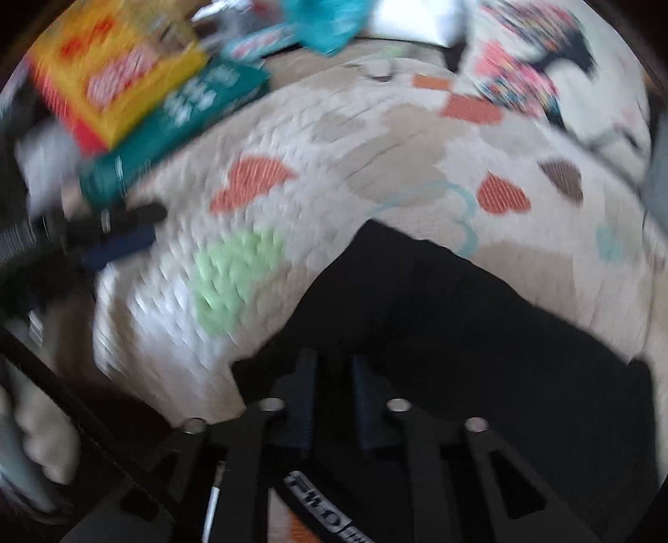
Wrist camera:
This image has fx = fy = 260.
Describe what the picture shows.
A black gripper is over a piece of black fabric on a quilted cover patterned with hearts and clouds, with colorful packages and a printed pillow in the background.
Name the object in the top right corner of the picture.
A pillow with a colorful print
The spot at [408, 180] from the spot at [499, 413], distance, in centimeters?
20.7 cm.
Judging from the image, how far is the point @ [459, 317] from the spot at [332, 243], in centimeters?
11.0 cm.
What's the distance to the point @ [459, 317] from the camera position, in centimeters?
13.6 cm.
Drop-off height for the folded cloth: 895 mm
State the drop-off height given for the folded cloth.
The drop-off height for the folded cloth is 895 mm.
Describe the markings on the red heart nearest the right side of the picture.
The red heart has thin, light stripes across it.
